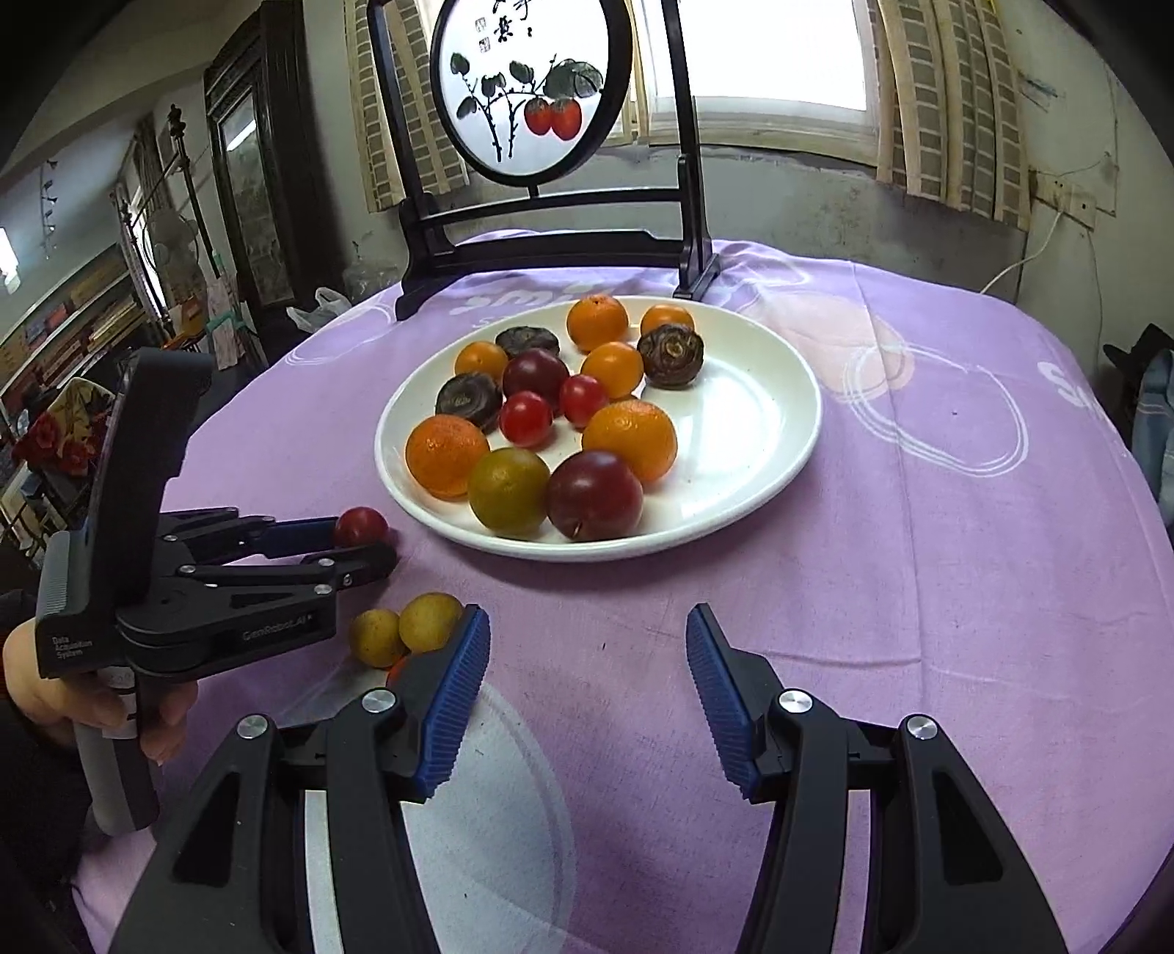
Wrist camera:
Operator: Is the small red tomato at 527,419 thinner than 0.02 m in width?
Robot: no
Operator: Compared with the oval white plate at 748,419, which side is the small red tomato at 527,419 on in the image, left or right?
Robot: left
